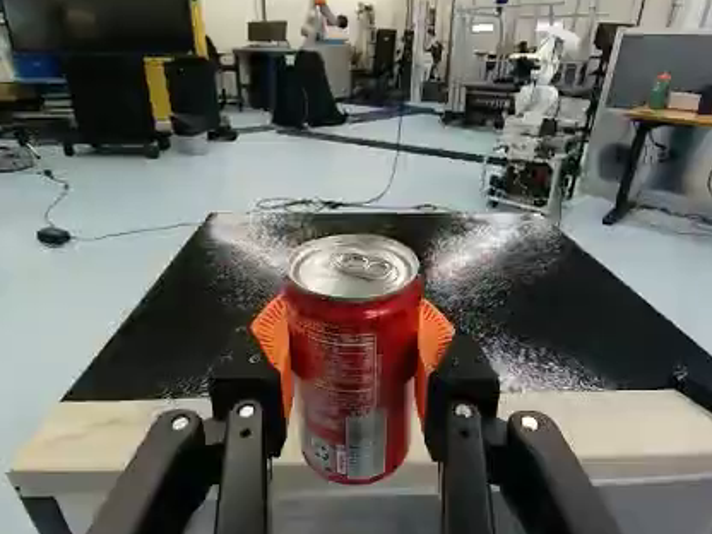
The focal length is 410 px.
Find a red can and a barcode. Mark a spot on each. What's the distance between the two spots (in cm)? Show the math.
Red can: at (355, 284), depth ≈ 17.0 cm
Barcode: at (367, 435), depth ≈ 18.7 cm
Gap across the image ≈ 7.0 cm
Depth gap = 18.7 − 17.0 = 1.7 cm
Total distance = √(gap across the image² + depth gap²) = √(7.0² + 1.7²) = 7.2 cm
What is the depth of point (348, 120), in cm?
625.9
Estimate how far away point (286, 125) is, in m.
5.70
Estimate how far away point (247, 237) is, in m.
0.50
